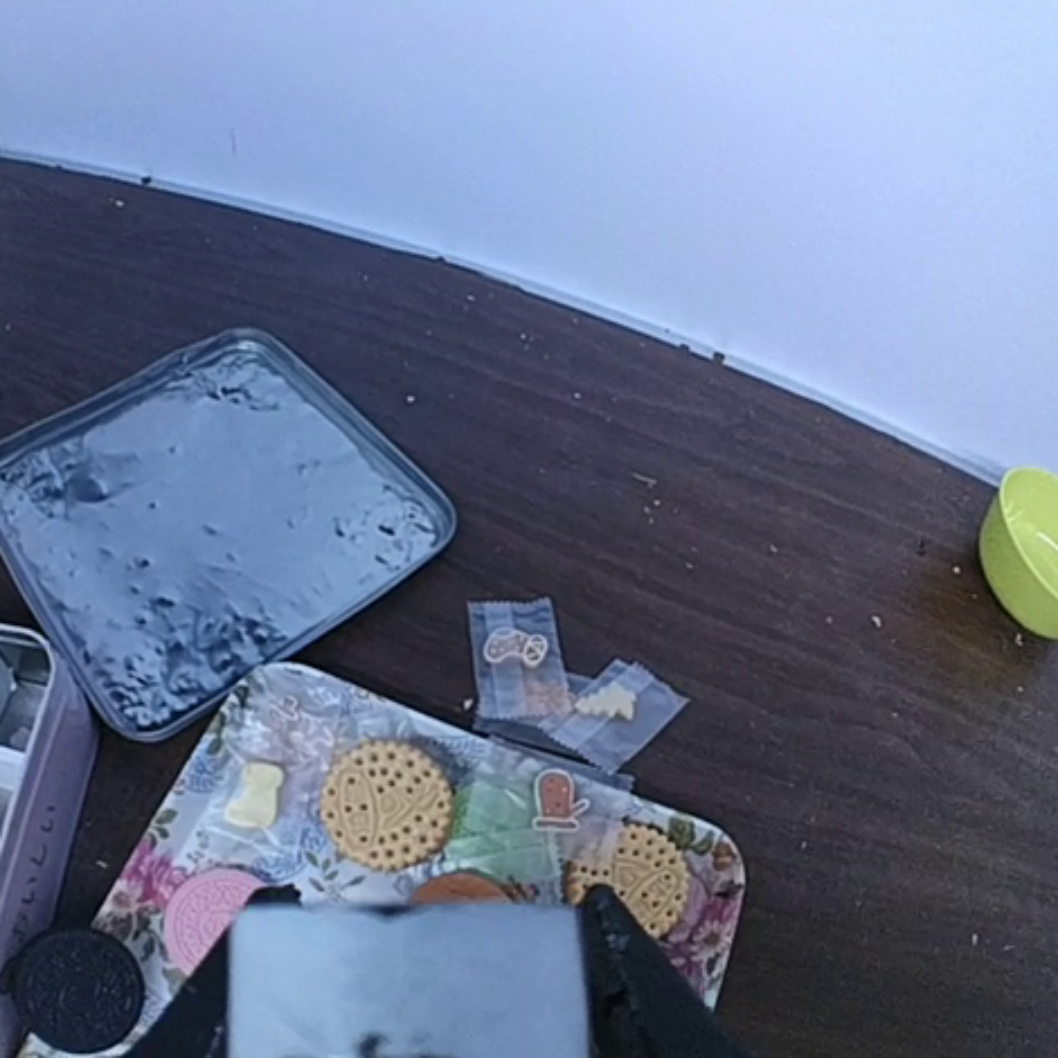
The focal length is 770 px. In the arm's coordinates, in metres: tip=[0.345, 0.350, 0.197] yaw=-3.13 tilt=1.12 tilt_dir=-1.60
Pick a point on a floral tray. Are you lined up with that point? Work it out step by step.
Floral tray: pixel (167, 861)
Where the gripper would land if it went straight down: (433, 921)
Offset right in the picture ≈ -0.082 m
Offset up in the picture ≈ 0.046 m
Picture right, in the arm's axes = (cos(yaw), sin(yaw)) = (cos(-3.13), sin(-3.13)) = (-1.000, -0.012)
Picture up, in the arm's axes = (-sin(yaw), cos(yaw)) = (0.012, -1.000)
Move = offset right × picture right + offset up × picture up = -0.082 × (-1.000, -0.012) + 0.046 × (0.012, -1.000) = (0.083, -0.045) m
New position = tip + move = (0.345, 0.350) + (0.083, -0.045) = (0.428, 0.305) m
Distance to move = √(0.083² + (-0.045)²) = 0.094 m
Lined up (within 0.02 m)? 0.094 ≥ 0.02, so no
